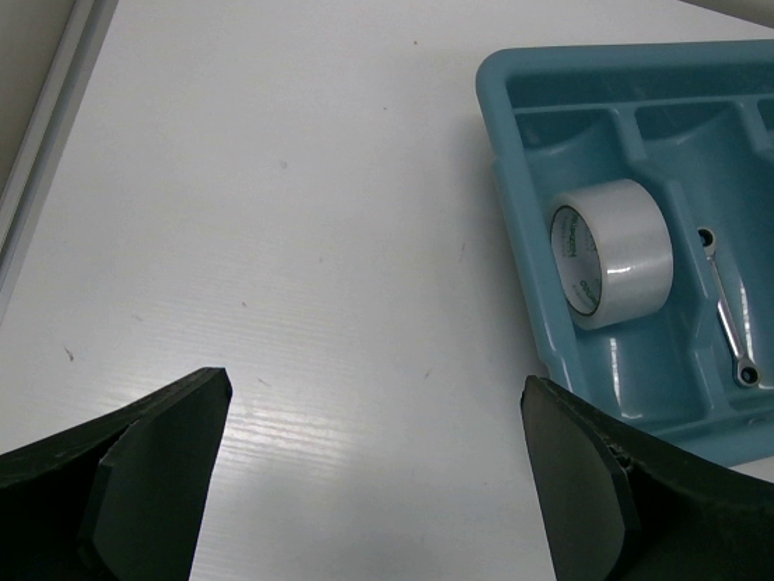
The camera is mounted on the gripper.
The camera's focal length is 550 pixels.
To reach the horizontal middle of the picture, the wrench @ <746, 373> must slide left.
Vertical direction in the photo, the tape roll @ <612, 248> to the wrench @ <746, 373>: down.
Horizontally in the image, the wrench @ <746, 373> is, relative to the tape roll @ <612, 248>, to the right.
